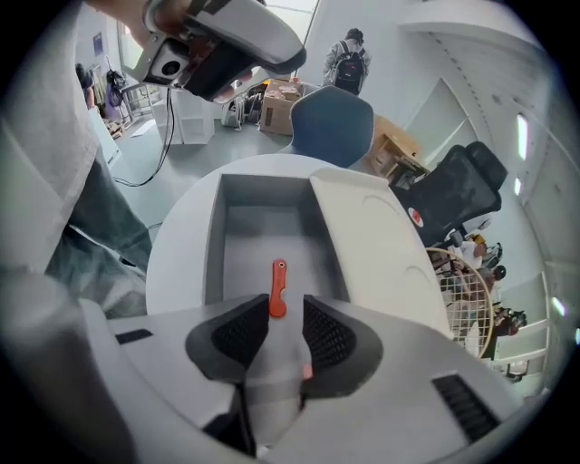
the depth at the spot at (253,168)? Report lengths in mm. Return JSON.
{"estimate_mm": 252}
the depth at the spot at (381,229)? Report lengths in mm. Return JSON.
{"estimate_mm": 143}
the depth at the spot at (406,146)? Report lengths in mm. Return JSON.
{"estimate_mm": 2194}
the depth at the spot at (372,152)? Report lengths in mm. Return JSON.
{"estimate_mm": 2497}
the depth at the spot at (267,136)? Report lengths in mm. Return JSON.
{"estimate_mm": 1603}
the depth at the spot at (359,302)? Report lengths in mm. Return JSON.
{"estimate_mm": 98}
